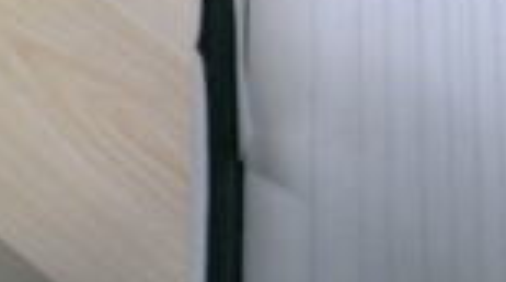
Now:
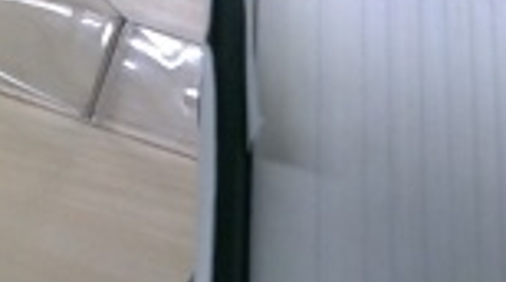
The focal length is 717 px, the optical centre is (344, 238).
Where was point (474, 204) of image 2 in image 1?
moved
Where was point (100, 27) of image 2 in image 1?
out of view
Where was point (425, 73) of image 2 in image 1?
moved
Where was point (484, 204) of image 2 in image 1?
moved
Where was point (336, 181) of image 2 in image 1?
moved
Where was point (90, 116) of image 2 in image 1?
out of view
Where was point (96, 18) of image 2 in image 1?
out of view
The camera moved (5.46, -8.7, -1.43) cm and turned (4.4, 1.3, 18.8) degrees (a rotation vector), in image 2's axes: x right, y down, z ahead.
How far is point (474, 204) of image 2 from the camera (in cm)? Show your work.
Same point in image 1: it moved, so can't triangulate
Depth ≈ 6.6 cm
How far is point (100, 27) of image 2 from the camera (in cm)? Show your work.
Same point in image 1: out of view, so can't triangulate
Depth ≈ 30.4 cm
